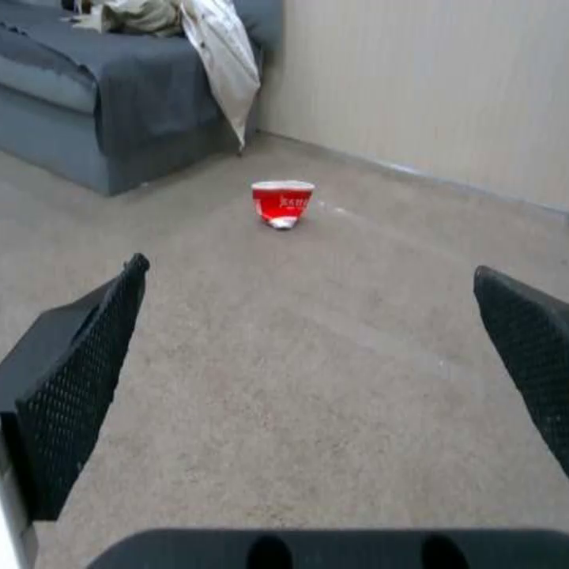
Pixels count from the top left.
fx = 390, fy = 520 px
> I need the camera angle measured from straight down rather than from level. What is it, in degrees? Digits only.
61
